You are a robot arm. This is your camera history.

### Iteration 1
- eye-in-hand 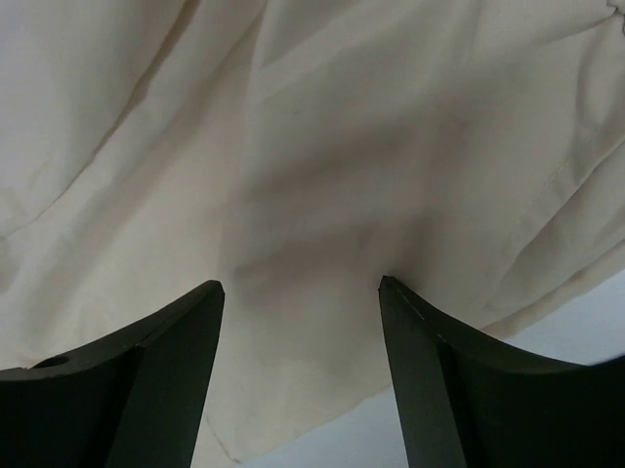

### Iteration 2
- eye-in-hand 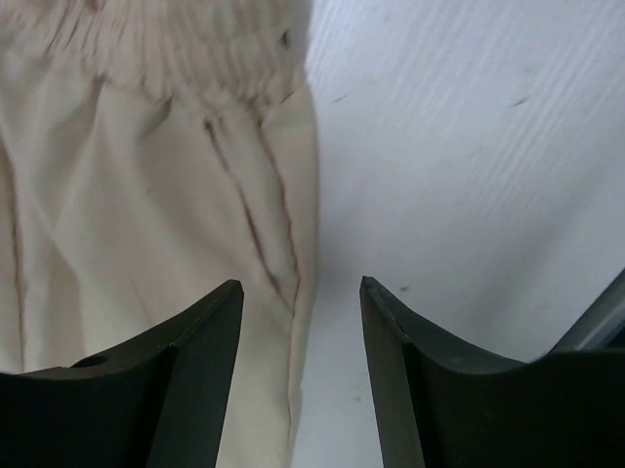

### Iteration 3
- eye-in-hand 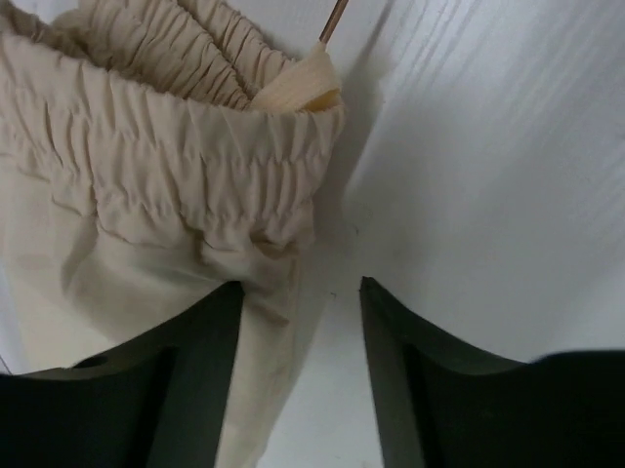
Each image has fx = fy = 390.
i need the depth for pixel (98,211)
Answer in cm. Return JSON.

{"answer_cm": 12.2}

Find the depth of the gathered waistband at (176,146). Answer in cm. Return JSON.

{"answer_cm": 10.6}

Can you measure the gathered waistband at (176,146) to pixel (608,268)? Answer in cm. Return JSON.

{"answer_cm": 13.8}

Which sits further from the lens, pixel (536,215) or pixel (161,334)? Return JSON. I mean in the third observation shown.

{"answer": "pixel (536,215)"}

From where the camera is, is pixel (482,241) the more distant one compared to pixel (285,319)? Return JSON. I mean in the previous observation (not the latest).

{"answer": false}

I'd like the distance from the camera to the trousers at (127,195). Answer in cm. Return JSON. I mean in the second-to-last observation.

{"answer_cm": 21.6}

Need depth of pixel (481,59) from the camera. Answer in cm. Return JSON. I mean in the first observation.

{"answer_cm": 12.6}

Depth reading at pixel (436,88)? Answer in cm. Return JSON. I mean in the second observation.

{"answer_cm": 16.5}

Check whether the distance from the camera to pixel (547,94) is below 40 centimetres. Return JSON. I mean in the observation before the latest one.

{"answer": true}

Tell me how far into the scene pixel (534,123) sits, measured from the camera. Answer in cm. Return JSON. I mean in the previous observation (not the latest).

{"answer_cm": 16.2}

